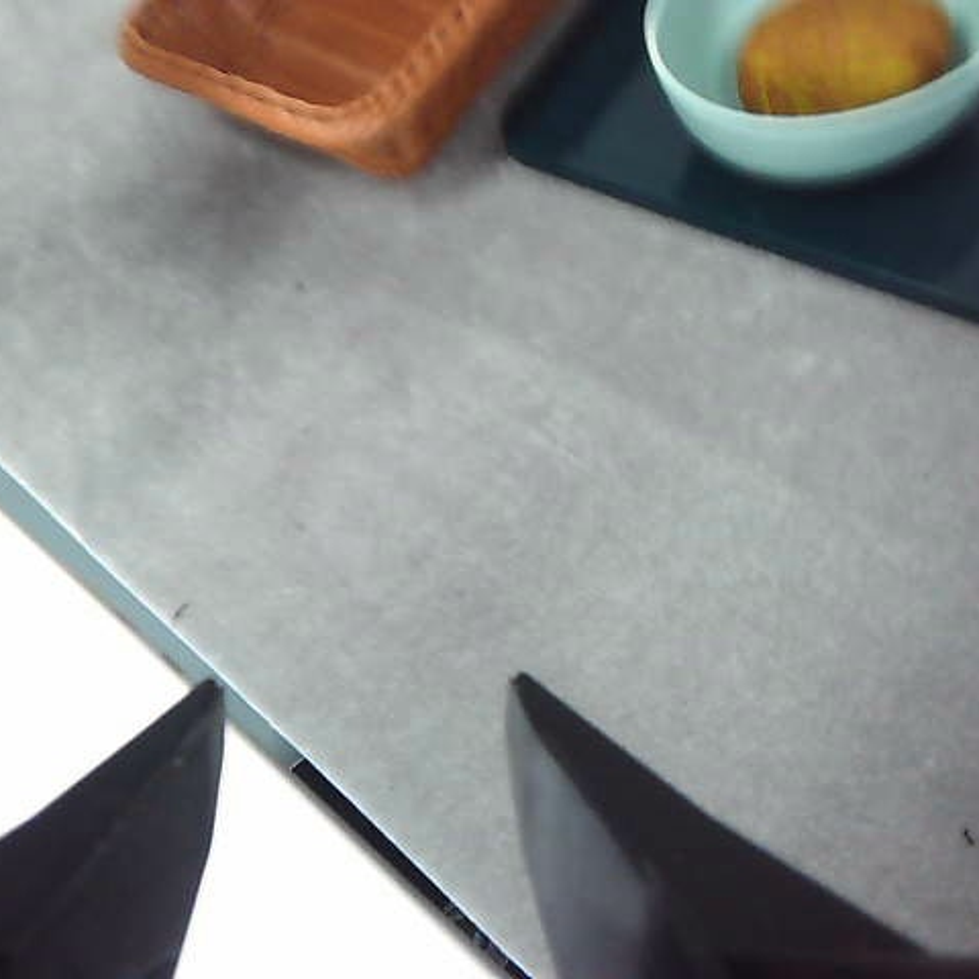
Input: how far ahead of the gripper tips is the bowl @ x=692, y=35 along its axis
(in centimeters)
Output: 27.8 centimeters from the fingertips.
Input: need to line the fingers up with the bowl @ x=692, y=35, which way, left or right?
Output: Right, as far as I can tell.
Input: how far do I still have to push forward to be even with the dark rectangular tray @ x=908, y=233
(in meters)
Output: 0.226 meters ahead.
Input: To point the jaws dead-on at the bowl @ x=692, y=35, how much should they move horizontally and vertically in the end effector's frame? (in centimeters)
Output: You'd move 12.3 centimeters right and 10.4 centimeters up.
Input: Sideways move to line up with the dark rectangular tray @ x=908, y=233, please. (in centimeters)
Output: Probably 18.9 centimeters right.
